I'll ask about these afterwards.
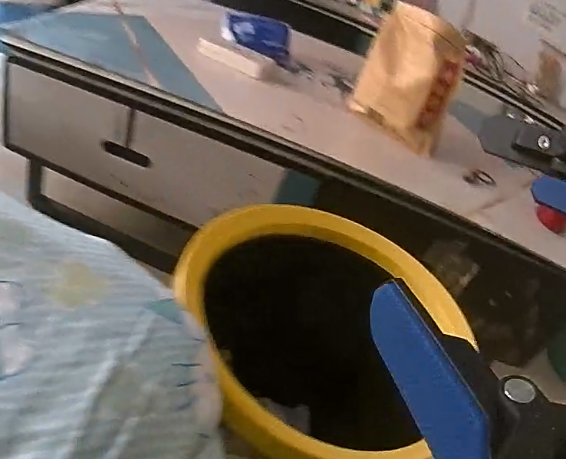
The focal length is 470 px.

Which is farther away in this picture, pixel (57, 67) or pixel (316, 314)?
pixel (57, 67)
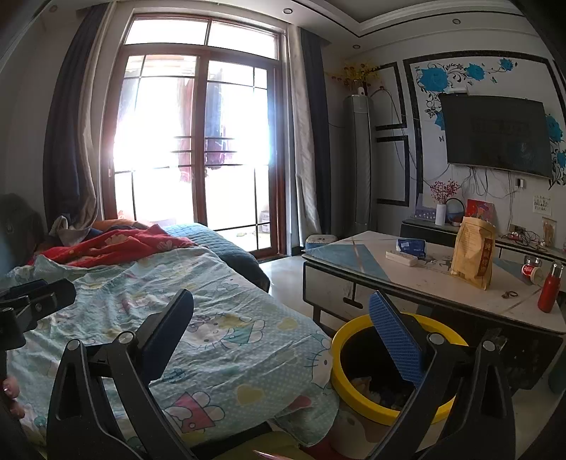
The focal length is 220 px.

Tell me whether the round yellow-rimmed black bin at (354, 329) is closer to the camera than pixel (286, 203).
yes
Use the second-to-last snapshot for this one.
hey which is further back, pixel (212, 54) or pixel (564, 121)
pixel (564, 121)
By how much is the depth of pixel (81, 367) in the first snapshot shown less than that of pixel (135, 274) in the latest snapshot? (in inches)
10.0 inches
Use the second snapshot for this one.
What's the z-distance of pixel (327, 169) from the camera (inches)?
~86.7 inches
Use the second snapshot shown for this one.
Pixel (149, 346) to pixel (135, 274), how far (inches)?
~20.5 inches
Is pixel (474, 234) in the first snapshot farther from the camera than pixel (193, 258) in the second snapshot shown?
yes
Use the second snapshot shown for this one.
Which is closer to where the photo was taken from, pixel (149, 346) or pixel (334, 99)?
pixel (149, 346)
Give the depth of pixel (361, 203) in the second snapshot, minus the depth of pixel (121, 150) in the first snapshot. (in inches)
57.0 inches
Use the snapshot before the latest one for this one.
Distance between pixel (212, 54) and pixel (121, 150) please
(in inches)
~11.3 inches
